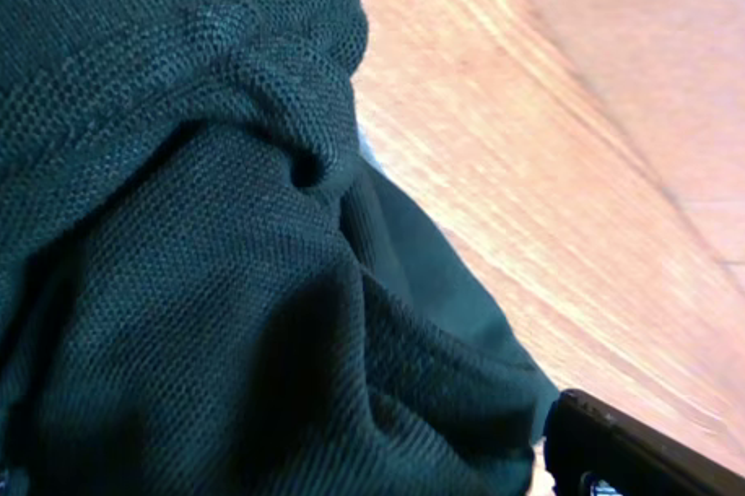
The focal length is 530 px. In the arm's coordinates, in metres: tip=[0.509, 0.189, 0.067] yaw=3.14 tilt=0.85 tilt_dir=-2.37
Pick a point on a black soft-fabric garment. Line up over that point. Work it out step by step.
Black soft-fabric garment: pixel (137, 376)
Where the gripper would land: (125, 351)
Error right in the picture: about -0.027 m (as if seen from straight overhead; perspective puts the point's pixel right of the landing spot)
Error up in the picture: about 0.008 m (as if seen from straight overhead; perspective puts the point's pixel below the landing spot)
Picture right, in the arm's axes = (cos(yaw), sin(yaw)) = (cos(3.14), sin(3.14)) = (-1.000, 0.002)
Picture up, in the arm's axes = (-sin(yaw), cos(yaw)) = (-0.002, -1.000)
Move = error right * picture right + error up * picture up = -0.027 * (-1.000, 0.002) + 0.008 * (-0.002, -1.000) = (0.027, -0.008) m
Target = tip + move = (0.509, 0.189) + (0.027, -0.008) = (0.536, 0.181) m
Length of the move = sqrt(0.027^2 + (-0.008)^2) = 0.028 m
Lined up already (within 0.02 m)? 0.028 >= 0.02, so no
